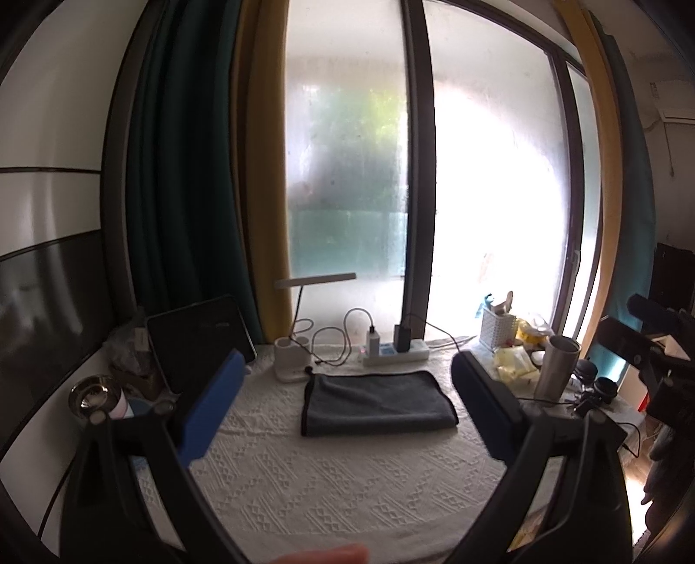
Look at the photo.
Input: quick check: the surface at (x=553, y=325) or the surface at (x=228, y=219) closer to cam? Use a full sentence.
Output: In the depth comparison of the surface at (x=553, y=325) and the surface at (x=228, y=219), the closer one is the surface at (x=228, y=219).
Input: Does the camera see the surface at (x=325, y=278) from a shorter distance than the surface at (x=390, y=500)? Yes or no?
Output: No
Input: Which sits closer to the camera, the surface at (x=405, y=487) or the surface at (x=150, y=193), in this frame? Use a full sentence.
Output: Depth-wise, of the surface at (x=405, y=487) and the surface at (x=150, y=193), the nearer is the surface at (x=405, y=487).
Input: Tell me how far into the scene the surface at (x=365, y=110) sits, measured from the camera. Use a full sentence.
Output: Along the camera's viewing axis, the surface at (x=365, y=110) is 703 millimetres out.
Input: How far apart are the surface at (x=325, y=278) and the surface at (x=553, y=325) in real space, point to point? Use a full sentence.
Output: The real-world distance between the surface at (x=325, y=278) and the surface at (x=553, y=325) is approximately 1208 millimetres.
Input: From the surface at (x=390, y=500), how far is the surface at (x=228, y=219)? Use a full sentence.
Output: The real-world distance between the surface at (x=390, y=500) and the surface at (x=228, y=219) is approximately 630 millimetres.
